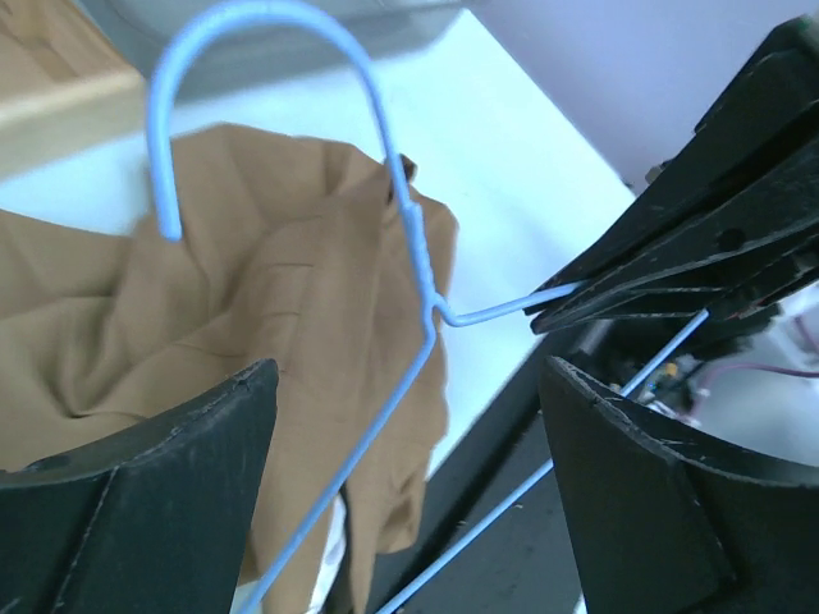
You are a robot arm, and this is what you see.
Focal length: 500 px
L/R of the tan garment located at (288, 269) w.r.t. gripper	Left
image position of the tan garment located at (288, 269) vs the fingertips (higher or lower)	Higher
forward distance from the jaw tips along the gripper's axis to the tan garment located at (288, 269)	12.9 cm
